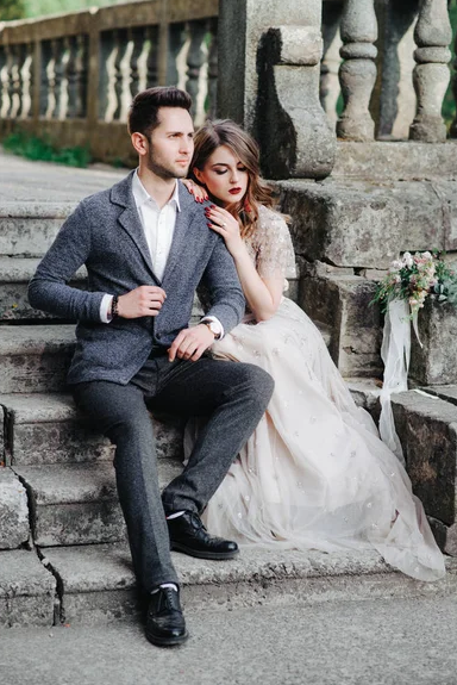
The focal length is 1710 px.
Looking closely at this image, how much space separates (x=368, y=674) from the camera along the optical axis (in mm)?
5096

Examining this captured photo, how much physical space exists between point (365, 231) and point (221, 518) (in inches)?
66.0

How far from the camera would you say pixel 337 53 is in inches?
397

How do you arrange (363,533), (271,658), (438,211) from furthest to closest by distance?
(438,211)
(363,533)
(271,658)

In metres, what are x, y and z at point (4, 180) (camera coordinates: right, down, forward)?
(-1.30, -0.94, 9.93)

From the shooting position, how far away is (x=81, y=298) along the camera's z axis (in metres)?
6.05

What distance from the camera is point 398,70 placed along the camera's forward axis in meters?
9.97

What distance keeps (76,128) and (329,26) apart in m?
4.48

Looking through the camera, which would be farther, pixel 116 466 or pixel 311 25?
pixel 311 25

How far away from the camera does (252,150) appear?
6651mm

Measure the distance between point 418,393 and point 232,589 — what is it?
4.49 ft

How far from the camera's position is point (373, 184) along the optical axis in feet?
26.2

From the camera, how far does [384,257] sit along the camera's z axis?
733 centimetres

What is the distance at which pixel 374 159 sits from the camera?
8.22m

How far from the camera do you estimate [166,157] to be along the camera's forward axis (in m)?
6.18

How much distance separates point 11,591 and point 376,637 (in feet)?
3.87

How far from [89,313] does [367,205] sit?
161cm

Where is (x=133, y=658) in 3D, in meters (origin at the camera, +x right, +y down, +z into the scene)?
(-0.29, 0.95, 5.17)

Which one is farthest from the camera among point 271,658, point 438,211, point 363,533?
point 438,211

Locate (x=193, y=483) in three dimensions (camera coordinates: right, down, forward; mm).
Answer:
(-120, 482, 5880)

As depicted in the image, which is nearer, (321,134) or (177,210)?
(177,210)

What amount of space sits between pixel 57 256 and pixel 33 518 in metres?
0.96
